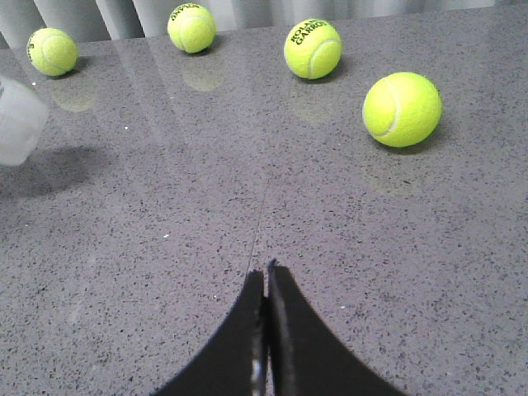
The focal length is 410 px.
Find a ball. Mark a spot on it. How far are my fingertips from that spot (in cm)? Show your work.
Where the fingertips would meet: at (271, 299), depth ~ 11.7 cm
Ball: at (402, 106), depth ~ 34.8 cm
Forward = object depth - fingertip depth = 34.8 - 11.7 = 23.1 cm
Right of the fingertips ~ 11.7 cm
Down from the fingertips ~ -10.1 cm
Total distance = sqrt(forward**2 + right**2 + down**2) = sqrt(23.1**2 + 11.7**2 + (-10.1)**2) = 27.8 cm
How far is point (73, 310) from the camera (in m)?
0.31
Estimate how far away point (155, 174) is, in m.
0.42
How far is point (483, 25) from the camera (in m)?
0.54
